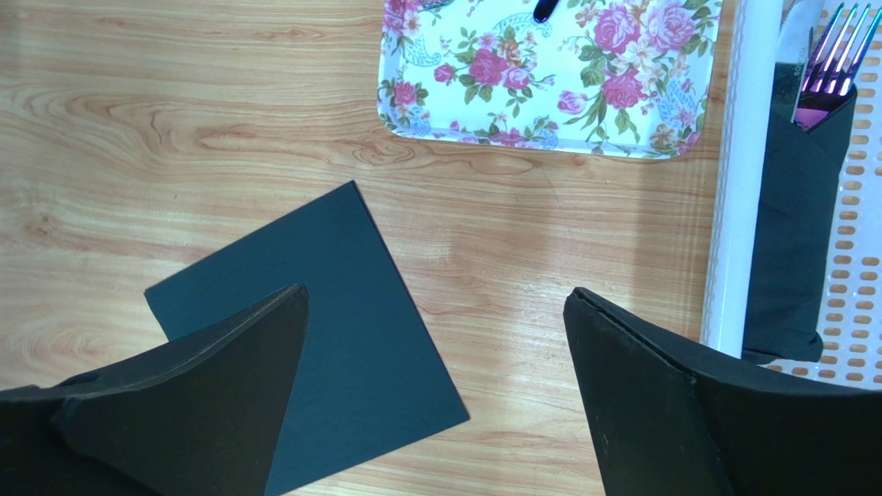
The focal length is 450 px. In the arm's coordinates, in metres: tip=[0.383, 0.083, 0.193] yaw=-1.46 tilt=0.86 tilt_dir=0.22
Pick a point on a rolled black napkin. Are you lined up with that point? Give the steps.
Rolled black napkin: pixel (798, 237)
Going straight down, the gripper lands at: (467, 262)
Error right in the image: about 0.211 m
Error up in the image: about 0.017 m
Image right, in the arm's axes = (cos(yaw), sin(yaw)) = (cos(-1.46), sin(-1.46)) = (0.111, -0.994)
Image up, in the arm's axes = (-sin(yaw), cos(yaw)) = (0.994, 0.111)
Move = error right * image right + error up * image up = 0.211 * (0.111, -0.994) + 0.017 * (0.994, 0.111) = (0.040, -0.208) m
New position = tip + move = (0.383, 0.083) + (0.040, -0.208) = (0.423, -0.125) m
Distance to move = sqrt(0.040^2 + (-0.208)^2) = 0.212 m
Lined up (within 0.02 m)? 0.212 >= 0.02, so no
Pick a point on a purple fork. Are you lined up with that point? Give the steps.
Purple fork: pixel (828, 72)
Going straight down, the gripper lands at: (467, 262)
Error right in the image: about 0.224 m
Error up in the image: about 0.118 m
Image right, in the arm's axes = (cos(yaw), sin(yaw)) = (cos(-1.46), sin(-1.46)) = (0.111, -0.994)
Image up, in the arm's axes = (-sin(yaw), cos(yaw)) = (0.994, 0.111)
Move = error right * image right + error up * image up = 0.224 * (0.111, -0.994) + 0.118 * (0.994, 0.111) = (0.142, -0.210) m
New position = tip + move = (0.383, 0.083) + (0.142, -0.210) = (0.525, -0.127) m
Distance to move = sqrt(0.142^2 + (-0.210)^2) = 0.254 m
Lined up (within 0.02 m)? 0.254 >= 0.02, so no
